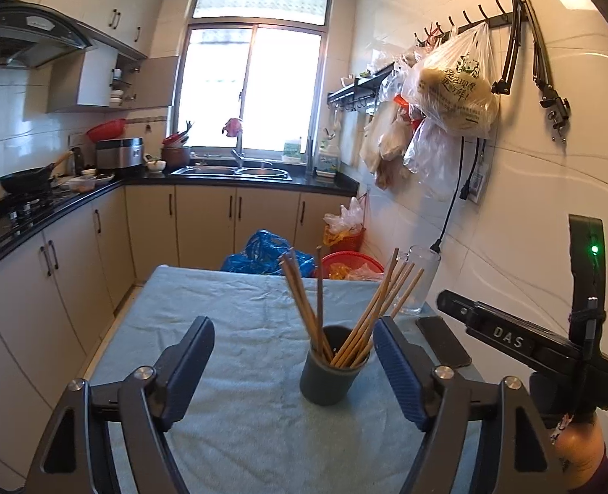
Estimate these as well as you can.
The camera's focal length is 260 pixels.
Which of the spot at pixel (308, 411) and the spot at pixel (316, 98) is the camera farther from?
The spot at pixel (316, 98)
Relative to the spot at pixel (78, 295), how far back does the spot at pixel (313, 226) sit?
About 0.71m
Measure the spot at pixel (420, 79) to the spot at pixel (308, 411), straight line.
About 0.74m
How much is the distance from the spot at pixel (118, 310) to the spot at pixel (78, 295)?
About 0.46m
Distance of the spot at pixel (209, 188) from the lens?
About 1.38m
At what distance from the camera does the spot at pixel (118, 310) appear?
About 1.27m
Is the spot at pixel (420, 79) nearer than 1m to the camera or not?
Yes
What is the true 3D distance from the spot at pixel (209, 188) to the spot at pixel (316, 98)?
About 1.12m
